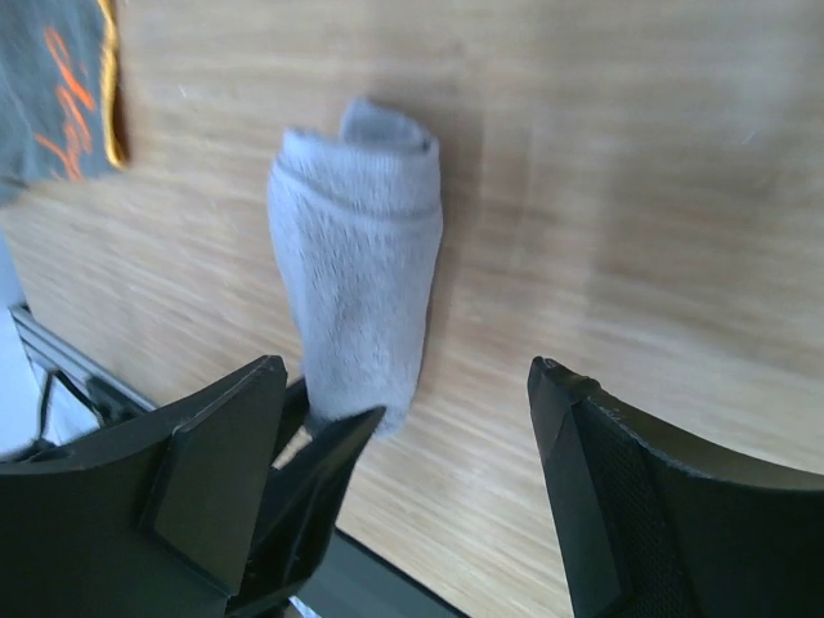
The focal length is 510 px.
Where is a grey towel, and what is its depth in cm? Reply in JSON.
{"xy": [355, 218], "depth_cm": 16.0}
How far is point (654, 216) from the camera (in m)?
0.15
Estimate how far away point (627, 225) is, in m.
0.16
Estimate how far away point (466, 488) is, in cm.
24.5
